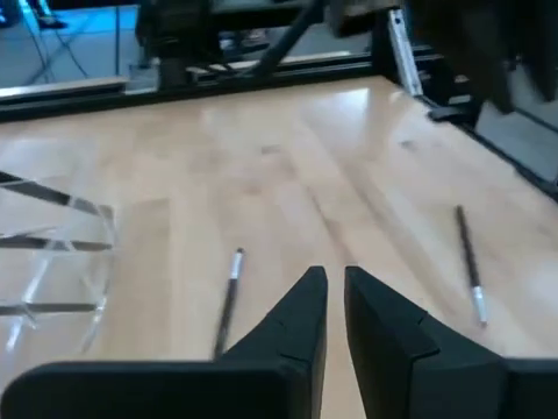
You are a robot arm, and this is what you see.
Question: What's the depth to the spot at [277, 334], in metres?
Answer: 0.066 metres

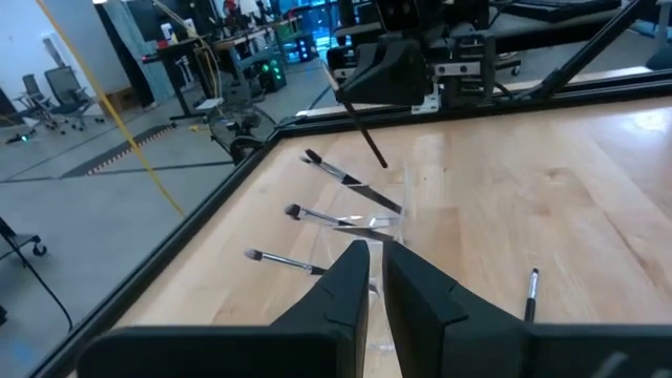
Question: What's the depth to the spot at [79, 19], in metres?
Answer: 4.236 metres

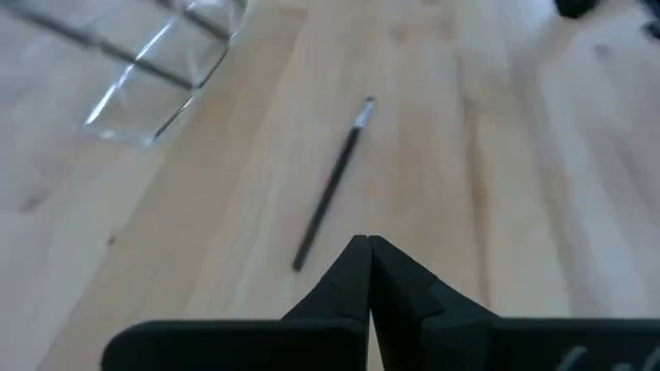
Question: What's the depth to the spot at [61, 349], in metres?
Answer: 0.139 metres

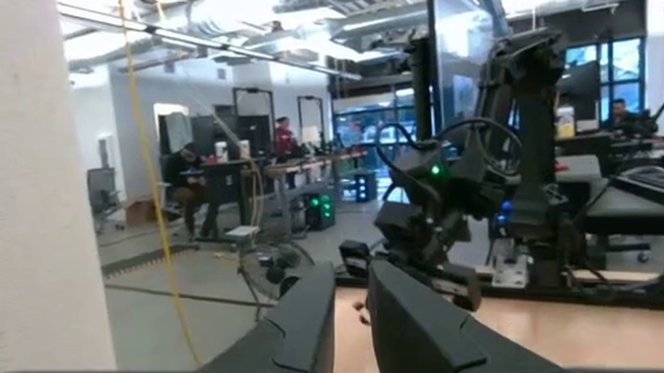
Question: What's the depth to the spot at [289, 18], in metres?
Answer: 4.916 metres

